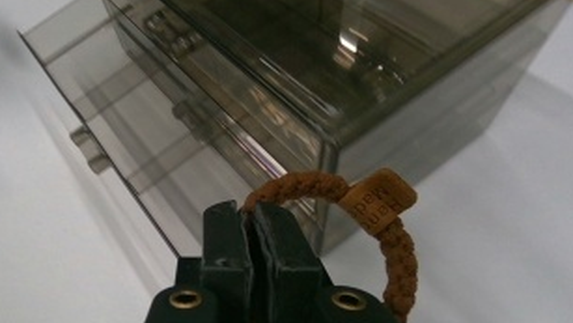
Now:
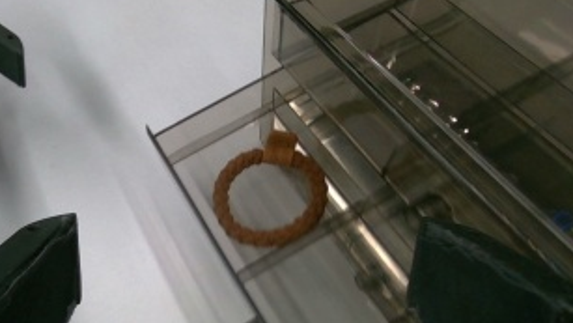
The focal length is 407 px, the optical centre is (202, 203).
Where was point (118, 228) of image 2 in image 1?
[26, 123]
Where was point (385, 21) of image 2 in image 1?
out of view
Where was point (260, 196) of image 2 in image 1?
[125, 86]
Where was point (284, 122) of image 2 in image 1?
[120, 20]
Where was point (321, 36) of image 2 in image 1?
out of view
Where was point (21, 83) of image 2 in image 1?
out of view
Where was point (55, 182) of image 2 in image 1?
out of view
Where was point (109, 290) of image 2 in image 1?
[19, 161]
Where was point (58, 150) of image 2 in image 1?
out of view
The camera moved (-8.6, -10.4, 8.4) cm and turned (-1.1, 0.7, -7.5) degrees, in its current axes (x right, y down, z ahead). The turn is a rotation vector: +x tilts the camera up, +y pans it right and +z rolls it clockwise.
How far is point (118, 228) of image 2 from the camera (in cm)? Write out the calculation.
Match in image 1: (26, 123)
Lens distortion: small
With the camera's turn undone = (26, 123) rotated by (1.1, -0.7, 7.5) degrees = (32, 92)
Parallax in y = 92 - 228 = -136 px
Pixels from centre = 92 - 203 = -111 px
Depth = (focal length × move down - pixels from centre × move ahead) / parallax = (407 × (-10.4) - (-111) × 8.4) / (-136) = (-4232.8 - (-932.4)) / (-136) = -3300.4 / (-136) = 24.3 cm
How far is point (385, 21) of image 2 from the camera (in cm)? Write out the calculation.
Match in image 1: out of view, so can't triangulate
Estimated depth ≈ 20.0 cm
